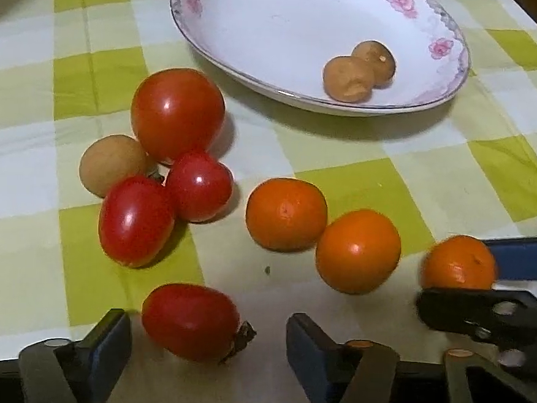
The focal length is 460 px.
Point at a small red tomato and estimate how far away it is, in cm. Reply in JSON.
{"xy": [136, 221], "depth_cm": 17.0}
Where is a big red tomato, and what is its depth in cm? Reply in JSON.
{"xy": [176, 108], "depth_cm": 19.1}
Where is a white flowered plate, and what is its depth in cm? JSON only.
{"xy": [268, 11], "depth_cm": 28.5}
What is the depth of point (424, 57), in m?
0.26
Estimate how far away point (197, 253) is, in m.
0.19
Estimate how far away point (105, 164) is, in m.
0.19
